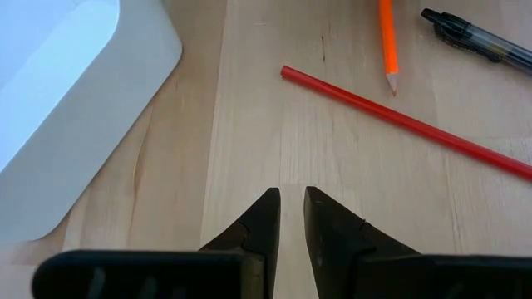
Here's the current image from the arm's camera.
Please state the horizontal and vertical adjustment that aligns the gripper's axis with the white tray @ x=58, y=107. Give it in cm. Roughly is fine.
=> left by 12 centimeters; up by 3 centimeters
Suppose you drive the end effector forward by 9 centimeters. Would you still come up short of the red pencil @ x=399, y=120? Answer yes or no.
=> no
Can you see if the red pencil @ x=399, y=120 is left of the fingertips? Answer yes or no.
=> no
fingertips to the white tray @ x=58, y=107, forward component along the approach axis only in cm? Roughly is fine.
=> 4 centimeters
Tell me the up/down offset of the red pencil @ x=399, y=120 relative to the end effector's line of sight in the wrist image. Give it in cm. Roughly is fine.
=> up by 2 centimeters
